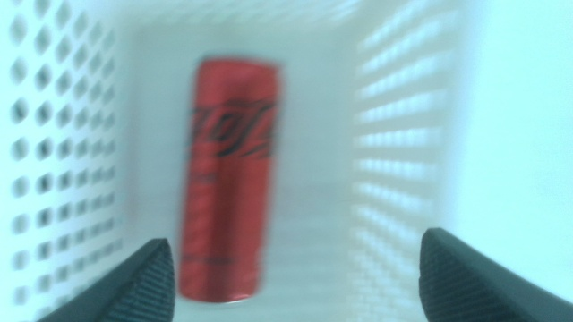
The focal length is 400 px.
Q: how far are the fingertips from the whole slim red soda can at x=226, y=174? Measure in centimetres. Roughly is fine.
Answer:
My estimate: 10 cm.
